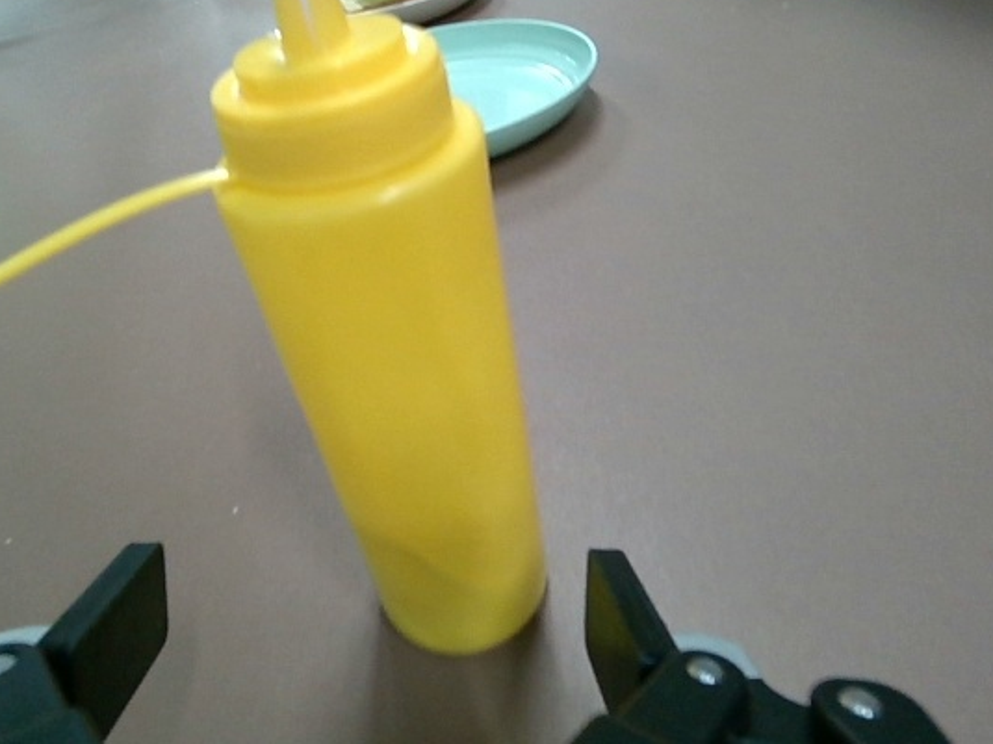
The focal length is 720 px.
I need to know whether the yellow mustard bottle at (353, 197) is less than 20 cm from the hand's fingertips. Yes
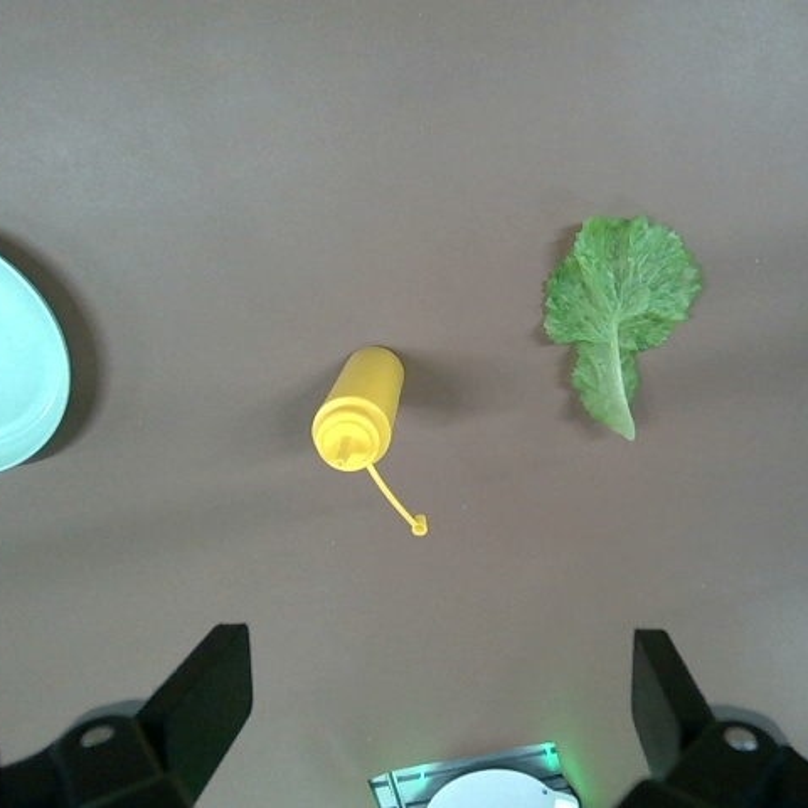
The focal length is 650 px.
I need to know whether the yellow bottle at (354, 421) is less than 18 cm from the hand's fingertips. No
